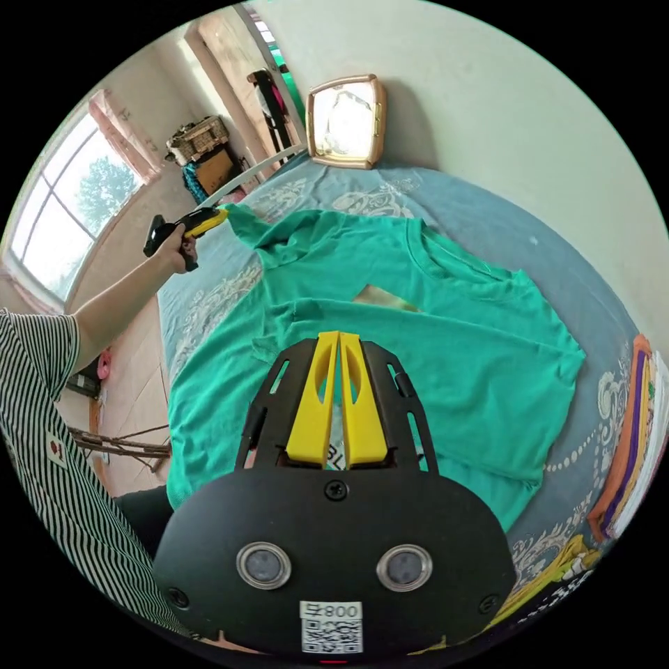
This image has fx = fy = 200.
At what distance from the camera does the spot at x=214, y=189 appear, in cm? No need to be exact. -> approx. 140 cm
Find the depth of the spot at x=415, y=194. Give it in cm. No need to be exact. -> approx. 40 cm
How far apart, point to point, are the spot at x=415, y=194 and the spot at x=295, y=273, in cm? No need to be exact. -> approx. 38 cm
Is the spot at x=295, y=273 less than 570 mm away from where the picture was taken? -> yes
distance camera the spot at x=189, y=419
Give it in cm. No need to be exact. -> approx. 30 cm
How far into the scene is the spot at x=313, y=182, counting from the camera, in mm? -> approx. 551 mm
